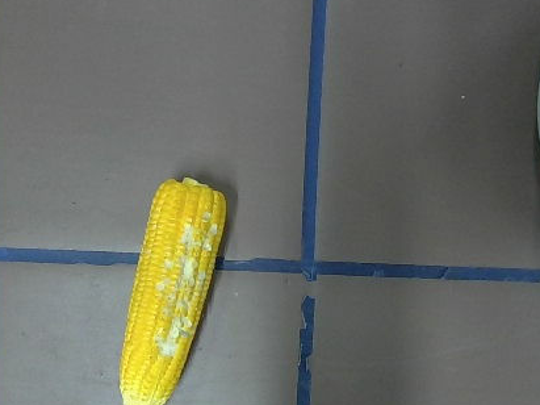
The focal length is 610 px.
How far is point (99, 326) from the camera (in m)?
0.458
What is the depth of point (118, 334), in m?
0.460
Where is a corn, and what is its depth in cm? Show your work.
Position in the image: (184, 228)
Edges: (130, 299), (200, 316)
Apparent size = sqrt((200 - 130)**2 + (316 - 299)**2) = 72 px
True size ~ 5.1 cm
Distance from the camera = focal length * true size / apparent size = 610 * 5.1 / 72 = 43.2 cm
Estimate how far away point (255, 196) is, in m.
0.452
